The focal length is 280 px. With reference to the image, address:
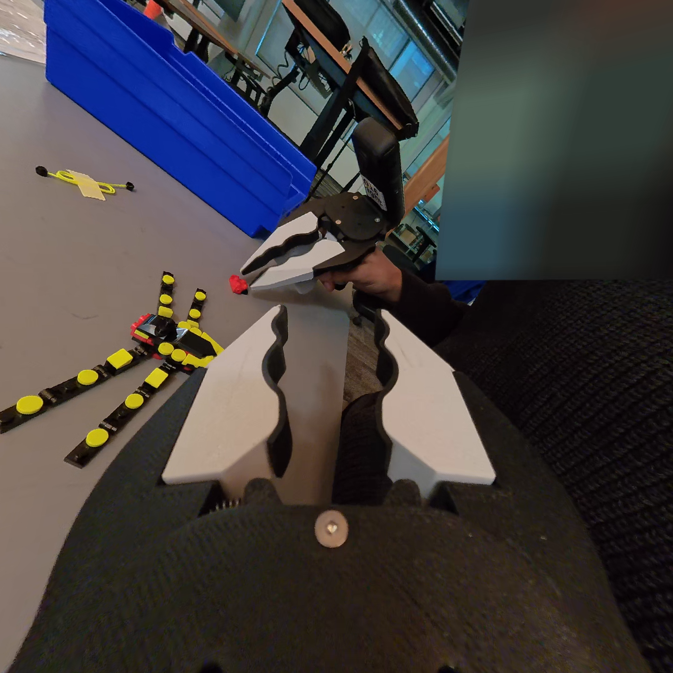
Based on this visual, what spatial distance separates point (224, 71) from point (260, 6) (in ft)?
8.517

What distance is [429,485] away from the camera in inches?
2.53

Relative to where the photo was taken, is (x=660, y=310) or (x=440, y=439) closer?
(x=440, y=439)

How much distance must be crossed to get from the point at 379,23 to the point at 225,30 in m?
2.581

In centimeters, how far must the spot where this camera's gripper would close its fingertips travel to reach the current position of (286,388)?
11.9

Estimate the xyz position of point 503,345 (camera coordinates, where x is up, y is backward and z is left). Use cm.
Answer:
(-0.7, -21.1, -12.5)

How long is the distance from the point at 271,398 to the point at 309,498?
0.470 ft

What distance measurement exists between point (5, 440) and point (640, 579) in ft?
0.859

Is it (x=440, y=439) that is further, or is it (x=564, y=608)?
(x=440, y=439)

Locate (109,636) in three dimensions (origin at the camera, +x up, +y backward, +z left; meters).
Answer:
(-0.041, -0.039, 0.031)

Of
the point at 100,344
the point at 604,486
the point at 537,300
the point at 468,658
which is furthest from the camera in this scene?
the point at 537,300

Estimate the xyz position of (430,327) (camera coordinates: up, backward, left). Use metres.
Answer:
(0.012, -0.400, -0.133)

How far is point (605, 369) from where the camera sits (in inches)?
5.81

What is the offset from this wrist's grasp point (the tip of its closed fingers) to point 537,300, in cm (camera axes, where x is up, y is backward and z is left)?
(1.2, -6.0, -15.1)

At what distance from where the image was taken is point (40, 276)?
171 mm

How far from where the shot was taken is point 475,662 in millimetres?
37

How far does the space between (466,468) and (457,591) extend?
26 mm

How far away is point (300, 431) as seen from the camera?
0.225 metres

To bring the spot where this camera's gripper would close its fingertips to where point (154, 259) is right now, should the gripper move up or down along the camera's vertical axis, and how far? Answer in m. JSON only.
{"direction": "up", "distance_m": 0.052}

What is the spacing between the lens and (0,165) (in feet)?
0.668

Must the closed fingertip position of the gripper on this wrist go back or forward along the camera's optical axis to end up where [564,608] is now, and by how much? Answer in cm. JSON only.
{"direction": "back", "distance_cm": 11.1}

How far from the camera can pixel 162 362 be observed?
18.6 centimetres

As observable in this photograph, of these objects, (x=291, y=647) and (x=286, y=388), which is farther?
(x=286, y=388)

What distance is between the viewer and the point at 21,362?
138 mm

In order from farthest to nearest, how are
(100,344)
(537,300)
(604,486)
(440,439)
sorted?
(537,300)
(100,344)
(604,486)
(440,439)

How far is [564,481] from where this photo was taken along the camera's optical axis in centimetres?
14.2

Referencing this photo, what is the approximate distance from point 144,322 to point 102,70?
325 millimetres
